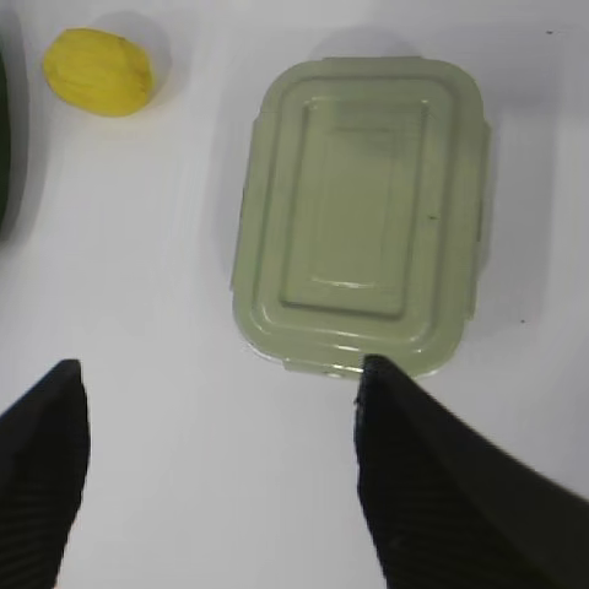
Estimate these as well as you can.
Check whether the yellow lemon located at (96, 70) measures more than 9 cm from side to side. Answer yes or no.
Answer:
No
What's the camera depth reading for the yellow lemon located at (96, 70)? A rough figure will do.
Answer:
35 cm
